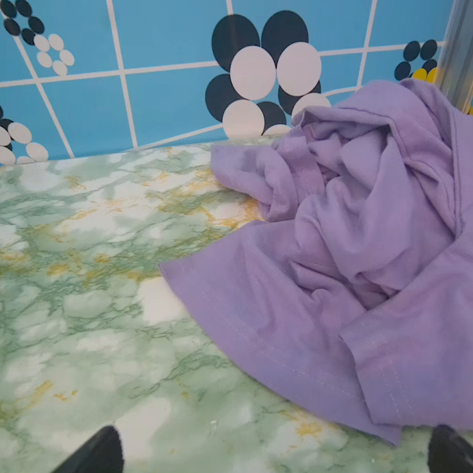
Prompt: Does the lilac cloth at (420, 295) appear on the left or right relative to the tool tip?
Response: right

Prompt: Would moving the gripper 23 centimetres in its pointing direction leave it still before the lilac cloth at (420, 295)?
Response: no

